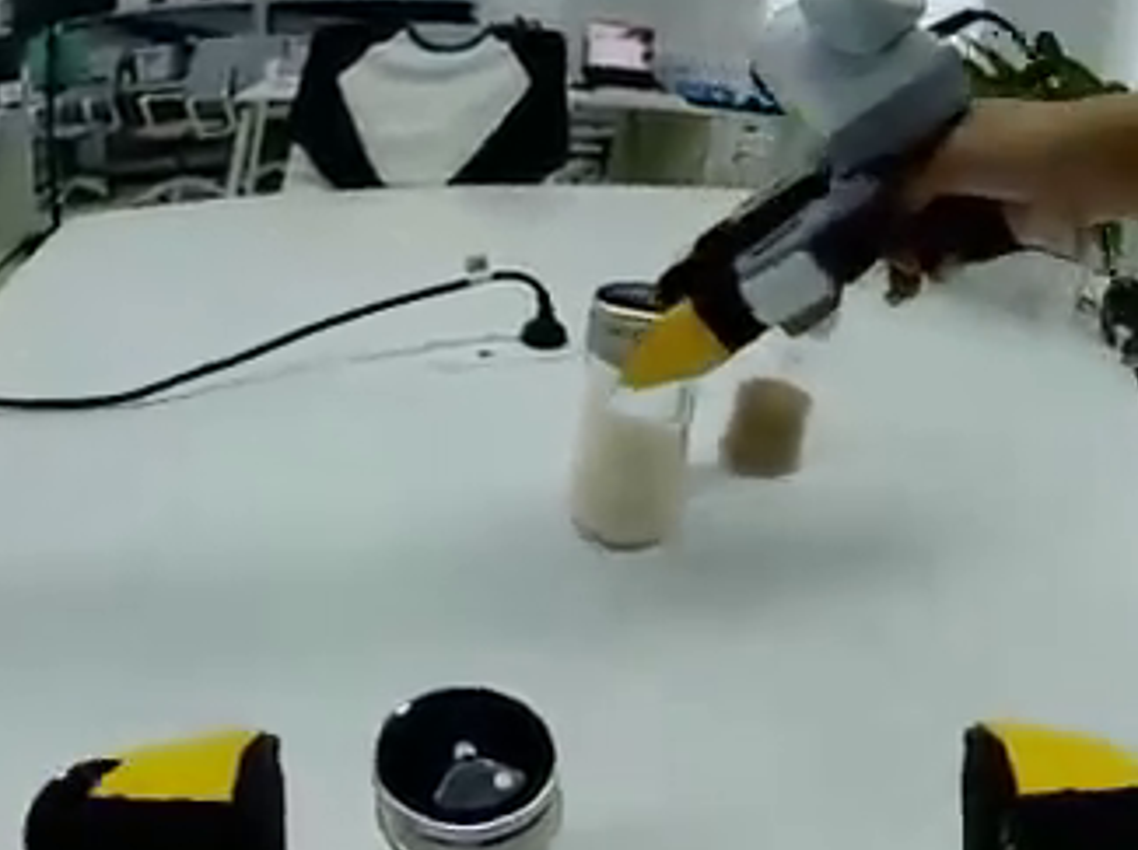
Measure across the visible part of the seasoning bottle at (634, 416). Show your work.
True span ≈ 5.0 cm
Endpoints: (582, 411), (687, 421)
Apparent span = √((687 - 582)² + (421 - 411)²) = 105 px
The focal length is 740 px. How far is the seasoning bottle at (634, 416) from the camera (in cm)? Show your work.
Distance = focal length · true span / apparent span = 740 · 5.0 / 105 = 35.2 cm
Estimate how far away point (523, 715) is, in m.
0.17
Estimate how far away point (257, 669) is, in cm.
26.4
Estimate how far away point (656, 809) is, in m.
0.24
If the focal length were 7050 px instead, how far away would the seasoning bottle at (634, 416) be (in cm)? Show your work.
Distance = focal length · true span / apparent span = 7050 · 5.0 / 105 = 335.7 cm
